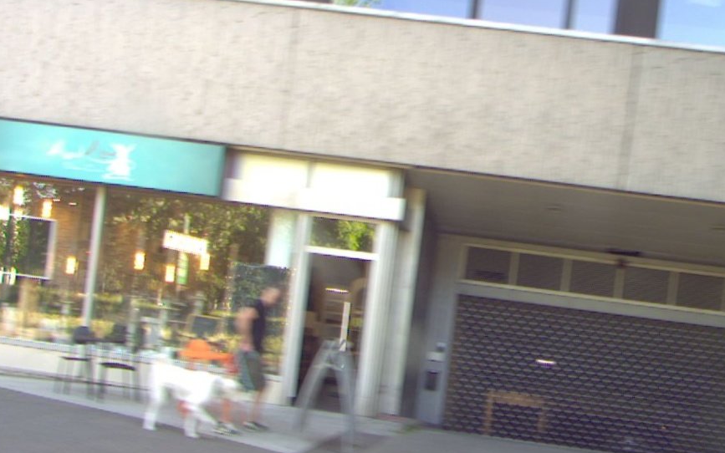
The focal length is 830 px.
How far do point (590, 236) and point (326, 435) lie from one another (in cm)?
581

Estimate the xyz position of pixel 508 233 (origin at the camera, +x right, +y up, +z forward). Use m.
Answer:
(2.51, -0.10, 14.03)

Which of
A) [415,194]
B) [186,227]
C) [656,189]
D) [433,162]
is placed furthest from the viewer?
[186,227]

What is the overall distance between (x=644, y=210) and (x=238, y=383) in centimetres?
621

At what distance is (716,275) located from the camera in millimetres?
13357

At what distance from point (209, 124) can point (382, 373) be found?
13.7ft

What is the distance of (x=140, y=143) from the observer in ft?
41.3

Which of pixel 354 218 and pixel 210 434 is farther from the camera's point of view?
pixel 354 218

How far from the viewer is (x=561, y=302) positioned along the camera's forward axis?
45.7 feet

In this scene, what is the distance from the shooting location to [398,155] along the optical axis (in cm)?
1173

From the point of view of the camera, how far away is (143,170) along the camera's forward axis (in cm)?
1253

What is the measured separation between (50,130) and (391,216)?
4.97 meters

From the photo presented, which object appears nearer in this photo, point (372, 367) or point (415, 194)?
point (372, 367)

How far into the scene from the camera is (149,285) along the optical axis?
16737mm

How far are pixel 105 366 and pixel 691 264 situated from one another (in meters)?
9.27

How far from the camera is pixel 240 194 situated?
12.4m

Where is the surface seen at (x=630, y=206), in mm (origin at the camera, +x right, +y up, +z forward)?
(3821, 316, 11537)

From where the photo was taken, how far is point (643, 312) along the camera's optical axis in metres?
13.6

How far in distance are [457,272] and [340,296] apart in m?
4.43

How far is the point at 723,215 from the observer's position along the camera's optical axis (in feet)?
36.6

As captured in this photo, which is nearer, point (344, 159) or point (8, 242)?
point (344, 159)

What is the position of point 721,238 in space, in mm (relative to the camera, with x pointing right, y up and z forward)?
(5505, -117, 12108)

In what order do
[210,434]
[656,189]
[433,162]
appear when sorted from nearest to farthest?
[210,434], [656,189], [433,162]
